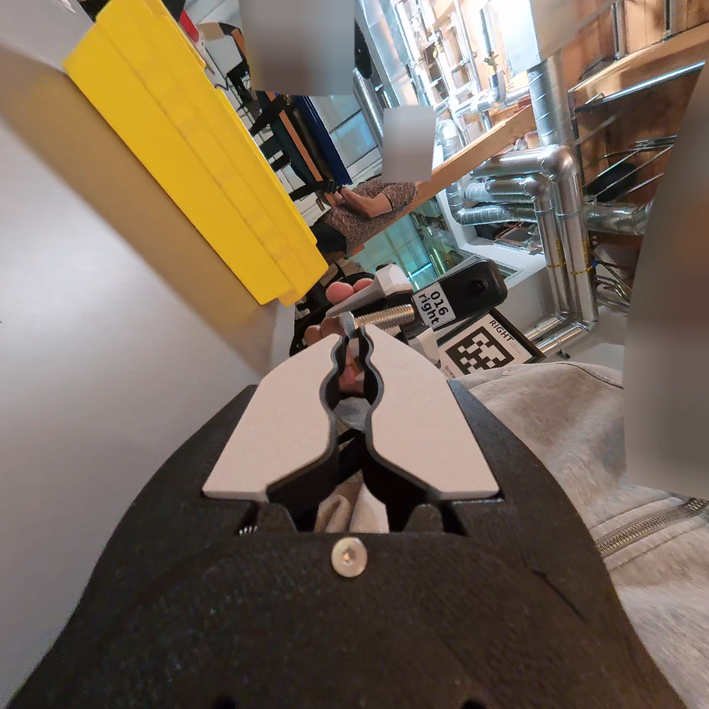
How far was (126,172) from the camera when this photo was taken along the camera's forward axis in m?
0.265

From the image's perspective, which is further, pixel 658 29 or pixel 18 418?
pixel 658 29

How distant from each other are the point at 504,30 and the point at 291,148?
6.307ft

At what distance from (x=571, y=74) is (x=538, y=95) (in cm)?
61.8

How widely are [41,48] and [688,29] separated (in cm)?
332.4

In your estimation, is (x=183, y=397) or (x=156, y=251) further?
(x=156, y=251)

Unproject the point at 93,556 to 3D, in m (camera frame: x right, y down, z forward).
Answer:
(-0.086, 0.067, 0.098)

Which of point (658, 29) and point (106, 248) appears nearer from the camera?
point (106, 248)

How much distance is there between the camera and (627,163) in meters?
2.474

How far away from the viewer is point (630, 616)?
17.6 cm

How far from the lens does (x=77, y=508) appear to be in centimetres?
10.2

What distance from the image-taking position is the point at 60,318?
0.134 metres

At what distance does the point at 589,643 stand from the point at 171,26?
0.419m

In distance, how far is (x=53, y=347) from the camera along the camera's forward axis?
12.5cm

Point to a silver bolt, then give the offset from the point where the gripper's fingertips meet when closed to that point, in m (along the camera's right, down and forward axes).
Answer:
(383, 316), offset (0.017, -0.010, 0.008)

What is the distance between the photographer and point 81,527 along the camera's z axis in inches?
3.94

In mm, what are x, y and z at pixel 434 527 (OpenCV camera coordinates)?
(15, 33, 57)

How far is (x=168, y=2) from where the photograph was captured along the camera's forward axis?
2.319 meters
